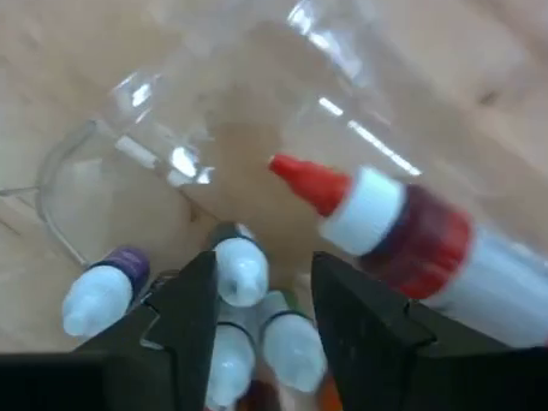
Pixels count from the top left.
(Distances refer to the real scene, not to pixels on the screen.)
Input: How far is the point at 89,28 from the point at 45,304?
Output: ~10.9 cm.
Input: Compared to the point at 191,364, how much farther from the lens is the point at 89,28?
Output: ~7.0 cm.
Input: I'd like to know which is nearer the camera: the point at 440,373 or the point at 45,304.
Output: The point at 440,373.
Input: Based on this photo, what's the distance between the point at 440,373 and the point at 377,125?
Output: ~10.9 cm.
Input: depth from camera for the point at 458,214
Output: ~12.8 cm.
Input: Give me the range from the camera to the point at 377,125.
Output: ~15.2 cm.
